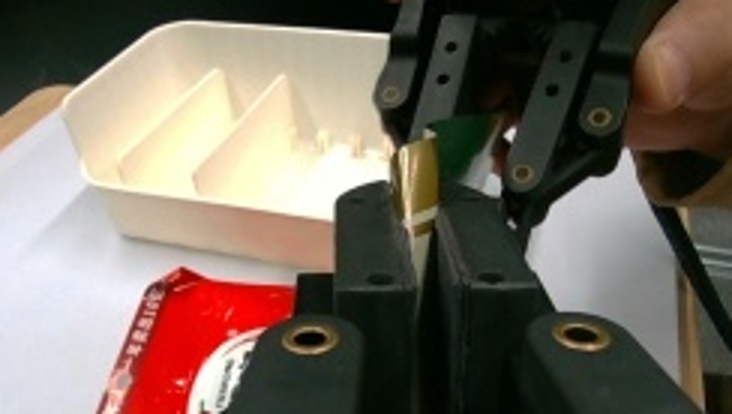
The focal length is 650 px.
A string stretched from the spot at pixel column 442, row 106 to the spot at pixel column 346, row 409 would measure five inches.
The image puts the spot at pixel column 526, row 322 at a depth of three inches.
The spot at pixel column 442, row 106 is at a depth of seven inches.
